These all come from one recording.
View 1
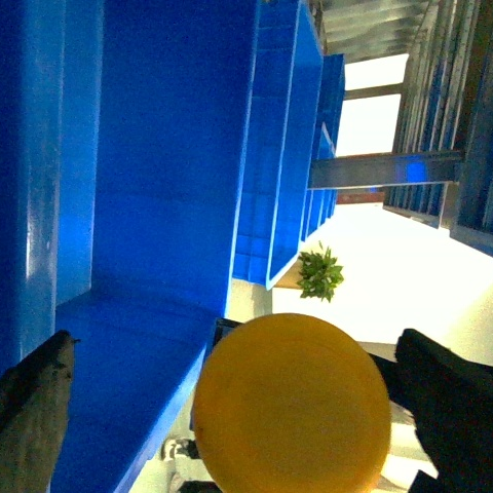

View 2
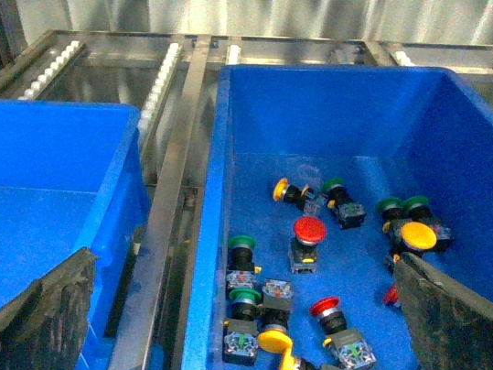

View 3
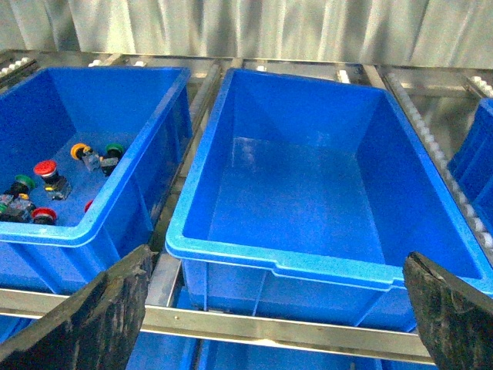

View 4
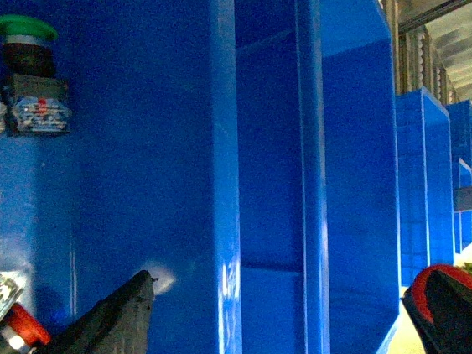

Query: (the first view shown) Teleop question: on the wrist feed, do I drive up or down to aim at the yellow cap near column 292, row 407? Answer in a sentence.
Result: For the fingers to point right at the yellow cap near column 292, row 407, the wrist-cam view says move down.
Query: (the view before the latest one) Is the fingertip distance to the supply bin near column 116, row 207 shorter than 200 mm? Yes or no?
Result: no
